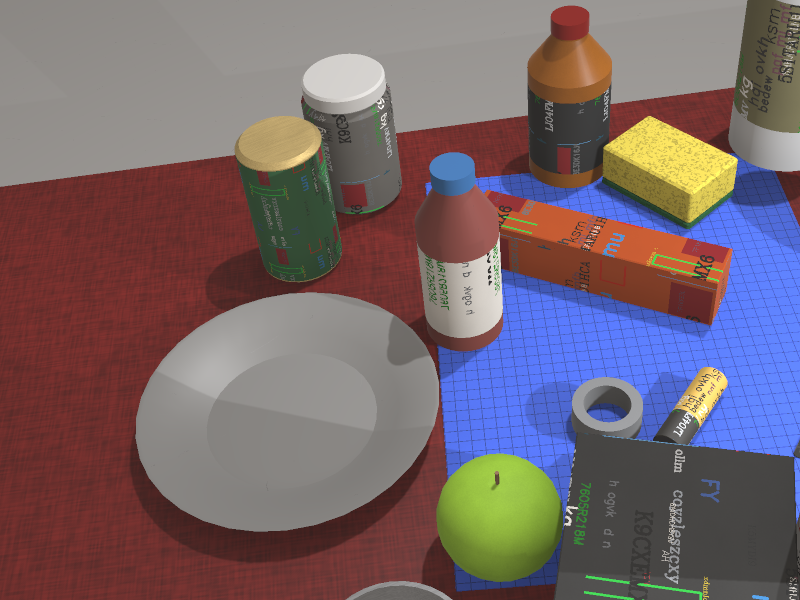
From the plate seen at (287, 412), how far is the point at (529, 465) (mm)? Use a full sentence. The real-world distance between the plate seen at (287, 412) and the point at (529, 465) is approximately 203 mm.
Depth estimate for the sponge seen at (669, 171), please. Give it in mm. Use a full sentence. Measured from the camera, the sponge seen at (669, 171) is 869 mm away.
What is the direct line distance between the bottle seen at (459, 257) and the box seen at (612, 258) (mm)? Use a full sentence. Measured point to point, the bottle seen at (459, 257) and the box seen at (612, 258) are 131 mm apart.
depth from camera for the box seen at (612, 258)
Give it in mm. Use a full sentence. The distance from the camera to the box seen at (612, 258) comes out to 800 mm.
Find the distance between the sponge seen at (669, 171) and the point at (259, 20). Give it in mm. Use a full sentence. Taking depth into account, the sponge seen at (669, 171) and the point at (259, 20) are 2267 mm apart.
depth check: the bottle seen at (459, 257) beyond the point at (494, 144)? no
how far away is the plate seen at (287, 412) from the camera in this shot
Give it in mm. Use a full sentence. The range from the camera to the plate seen at (287, 412) is 778 mm.
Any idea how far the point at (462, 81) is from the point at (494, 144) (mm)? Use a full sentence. Measured point to point, the point at (462, 81) and the point at (494, 144) are 1718 mm apart.
